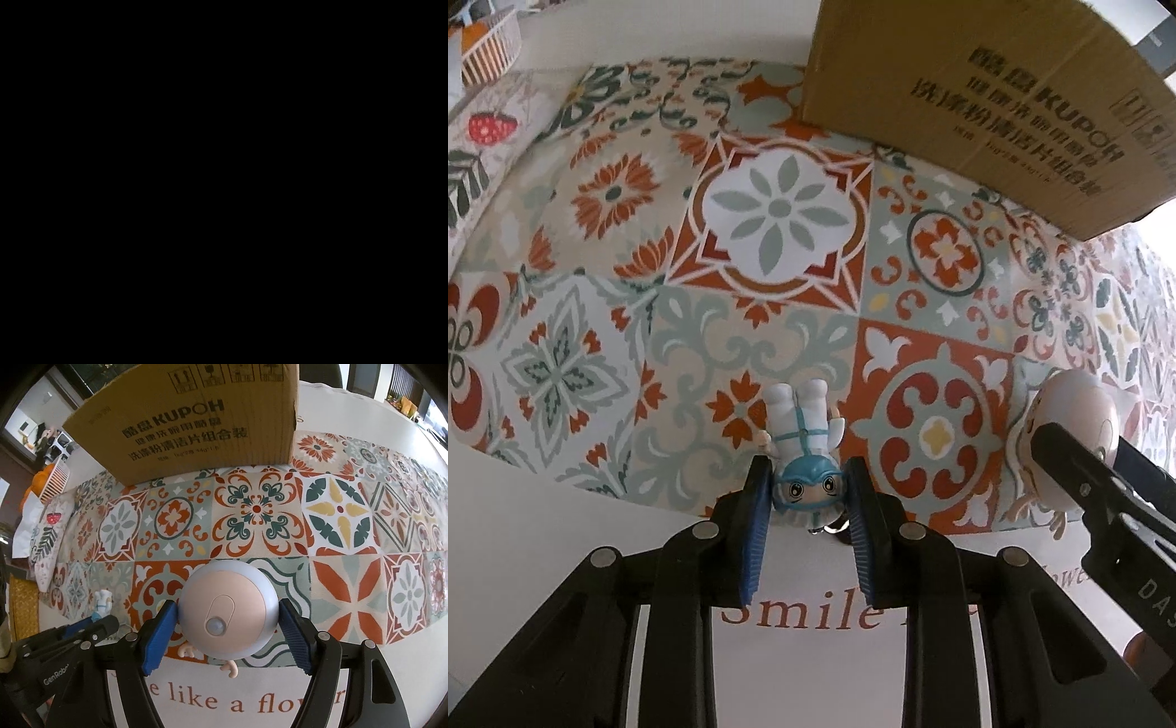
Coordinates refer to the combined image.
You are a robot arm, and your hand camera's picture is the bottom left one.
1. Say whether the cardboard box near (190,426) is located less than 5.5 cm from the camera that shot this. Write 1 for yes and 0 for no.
0
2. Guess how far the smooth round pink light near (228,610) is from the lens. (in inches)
About 3.9 in
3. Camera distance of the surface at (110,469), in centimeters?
About 16.5 cm
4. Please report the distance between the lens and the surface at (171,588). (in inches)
About 6.3 in
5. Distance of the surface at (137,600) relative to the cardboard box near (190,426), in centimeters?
About 18.2 cm
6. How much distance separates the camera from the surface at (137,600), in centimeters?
About 16.6 cm
